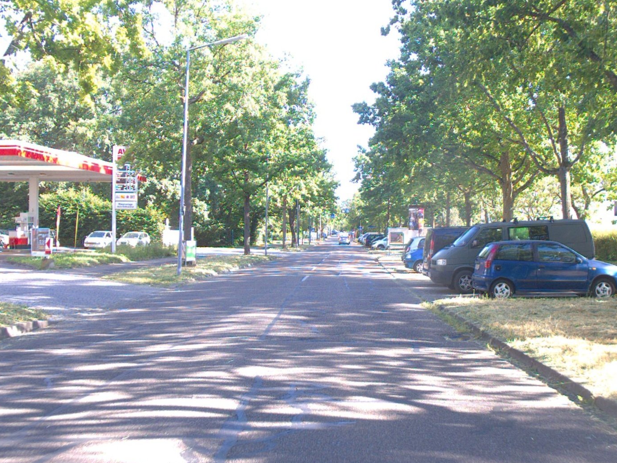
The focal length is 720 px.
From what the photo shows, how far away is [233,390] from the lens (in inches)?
286

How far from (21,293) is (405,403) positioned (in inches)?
659

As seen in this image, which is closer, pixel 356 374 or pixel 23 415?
pixel 23 415

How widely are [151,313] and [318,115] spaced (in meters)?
36.6

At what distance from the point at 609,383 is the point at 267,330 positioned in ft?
20.6

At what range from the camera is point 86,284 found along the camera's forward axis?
80.1 feet

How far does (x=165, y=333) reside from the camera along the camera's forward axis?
12.6 m

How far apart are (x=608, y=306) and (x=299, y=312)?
21.7ft

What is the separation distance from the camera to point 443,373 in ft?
27.4

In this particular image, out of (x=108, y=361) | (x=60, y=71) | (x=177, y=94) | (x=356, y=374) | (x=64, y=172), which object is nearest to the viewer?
(x=356, y=374)

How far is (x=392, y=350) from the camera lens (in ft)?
33.1

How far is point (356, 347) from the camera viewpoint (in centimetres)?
1026

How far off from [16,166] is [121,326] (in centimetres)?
3015

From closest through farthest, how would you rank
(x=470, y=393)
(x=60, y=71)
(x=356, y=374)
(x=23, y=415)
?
(x=23, y=415) < (x=470, y=393) < (x=356, y=374) < (x=60, y=71)

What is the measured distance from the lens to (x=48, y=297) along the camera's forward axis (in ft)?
65.7

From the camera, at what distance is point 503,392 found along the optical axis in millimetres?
7334

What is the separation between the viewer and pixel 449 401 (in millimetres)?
6901

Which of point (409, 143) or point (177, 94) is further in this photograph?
point (409, 143)

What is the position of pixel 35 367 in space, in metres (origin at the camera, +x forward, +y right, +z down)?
(9.57, -3.57, 1.69)

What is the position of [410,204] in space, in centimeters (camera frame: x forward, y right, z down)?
(7598, 1085, -267)

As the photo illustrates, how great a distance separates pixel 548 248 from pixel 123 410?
13.0 meters

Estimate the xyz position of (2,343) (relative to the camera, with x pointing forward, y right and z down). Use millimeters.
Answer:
(12466, -5195, 1801)

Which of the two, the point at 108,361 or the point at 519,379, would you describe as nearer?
the point at 519,379
